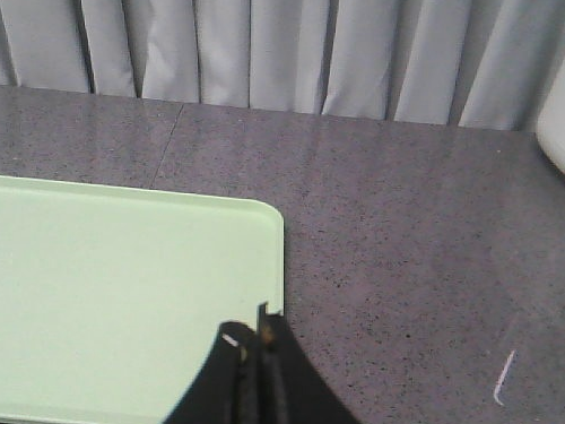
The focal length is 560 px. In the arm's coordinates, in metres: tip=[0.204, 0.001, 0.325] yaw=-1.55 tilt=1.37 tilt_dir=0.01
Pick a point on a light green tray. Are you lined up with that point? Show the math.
Light green tray: at (58, 304)
Going straight down, the gripper lands: below the image
Gap right in the image: about -0.138 m
Gap up in the image: about 0.238 m
Image right, in the arm's axes = (cos(yaw), sin(yaw)) = (cos(-1.55), sin(-1.55)) = (0.021, -1.000)
Image up, in the arm's axes = (-sin(yaw), cos(yaw)) = (1.000, 0.021)
Move = gap right * image right + gap up * image up = -0.138 * (0.021, -1.000) + 0.238 * (1.000, 0.021) = (0.235, 0.143) m
Goal = tip + move = (0.204, 0.001) + (0.235, 0.143) = (0.439, 0.144) m
Length of the move = sqrt(0.235^2 + 0.143^2) = 0.275 m
Lined up (within 0.02 m)? 0.275 >= 0.02, so no
